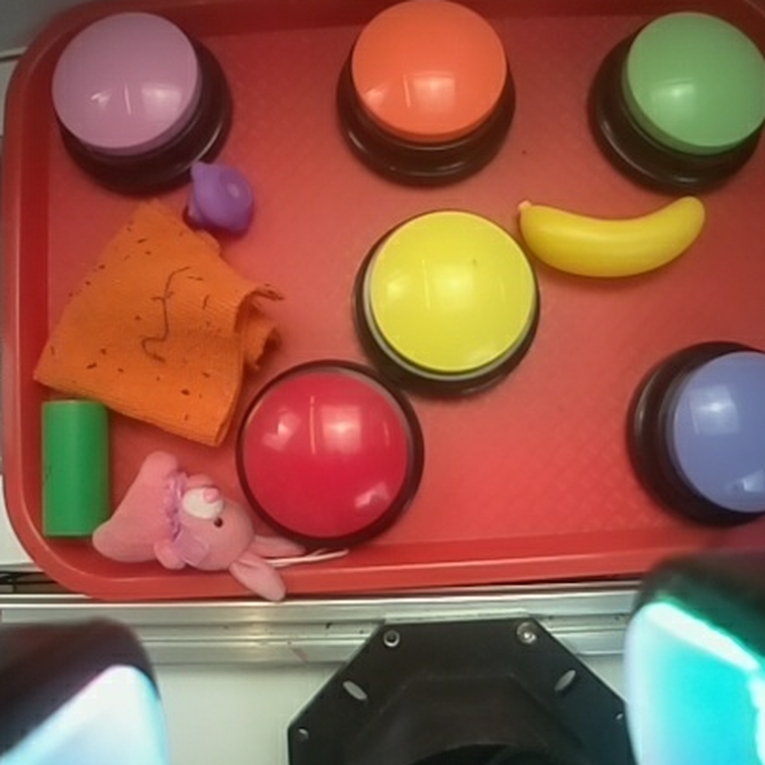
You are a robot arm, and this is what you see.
Query: How must the green button at pixel (692, 86) translate in the camera frame (left/right, up/down, forward/back) to arrive where the red button at pixel (330, 451) is? In cm, please. Count right and up and forward as positive. Return JSON.
Result: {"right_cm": -16.5, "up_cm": -16.9, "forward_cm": -1.3}
Query: In terms of the image's left and right, which way does the yellow banana toy go to reach the red button at pixel (330, 451)? Return JSON.
Result: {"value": "left"}
Query: Is the red tray at pixel (584, 519) to the left or right of the purple-blue button at pixel (741, 428) in the image? Return JSON.
Result: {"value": "left"}
Query: The red button at pixel (330, 451) is where the yellow button at pixel (449, 296) has to end up. Which way does it move, left or right? Return JSON.
Result: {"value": "left"}
Query: Is the red button at pixel (330, 451) narrow enough for a 20 cm grip? Return JSON.
Result: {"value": true}
